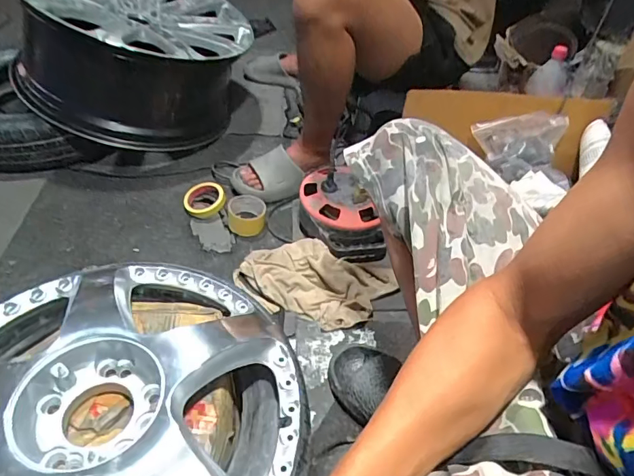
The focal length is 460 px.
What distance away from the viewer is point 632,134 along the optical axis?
0.836 ft

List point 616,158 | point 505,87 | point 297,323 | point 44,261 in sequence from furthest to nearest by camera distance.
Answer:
1. point 505,87
2. point 44,261
3. point 297,323
4. point 616,158

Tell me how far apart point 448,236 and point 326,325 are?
409mm

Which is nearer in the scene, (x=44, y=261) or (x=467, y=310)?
(x=467, y=310)

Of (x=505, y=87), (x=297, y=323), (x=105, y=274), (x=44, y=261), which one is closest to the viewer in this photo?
(x=105, y=274)

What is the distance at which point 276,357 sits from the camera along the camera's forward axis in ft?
1.86

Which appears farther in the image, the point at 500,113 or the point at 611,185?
the point at 500,113

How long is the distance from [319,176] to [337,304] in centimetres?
30.4

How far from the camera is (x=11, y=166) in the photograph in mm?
1125

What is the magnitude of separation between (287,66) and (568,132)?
84.8 cm

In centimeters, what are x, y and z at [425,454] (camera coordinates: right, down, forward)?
(8.1, 16.2, 34.1)

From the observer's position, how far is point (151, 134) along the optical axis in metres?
1.13

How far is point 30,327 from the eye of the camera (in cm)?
64.9

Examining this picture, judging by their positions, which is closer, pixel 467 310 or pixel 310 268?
pixel 467 310

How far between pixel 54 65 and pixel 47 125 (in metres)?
0.14

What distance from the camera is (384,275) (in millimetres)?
931

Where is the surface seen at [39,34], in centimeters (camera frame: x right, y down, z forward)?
(-61.3, -45.0, 100.8)

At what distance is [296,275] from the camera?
2.914ft

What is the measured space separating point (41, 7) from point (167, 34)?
0.26 meters

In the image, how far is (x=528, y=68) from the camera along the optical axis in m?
1.21

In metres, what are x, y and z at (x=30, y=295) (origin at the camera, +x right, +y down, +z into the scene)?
(-0.384, 0.077, 0.612)

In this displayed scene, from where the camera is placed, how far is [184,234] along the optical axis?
1010 mm

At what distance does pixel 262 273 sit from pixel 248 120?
21.97 inches
